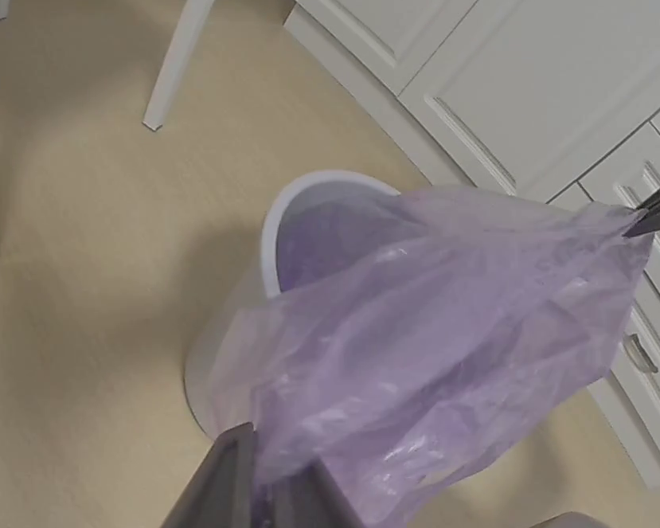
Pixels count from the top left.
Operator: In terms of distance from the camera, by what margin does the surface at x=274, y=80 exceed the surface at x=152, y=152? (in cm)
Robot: 29.8
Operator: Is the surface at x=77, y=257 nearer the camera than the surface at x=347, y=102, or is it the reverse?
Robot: surface at x=77, y=257
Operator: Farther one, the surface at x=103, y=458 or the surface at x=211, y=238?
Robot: surface at x=211, y=238
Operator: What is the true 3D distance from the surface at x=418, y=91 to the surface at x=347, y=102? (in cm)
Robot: 18.0
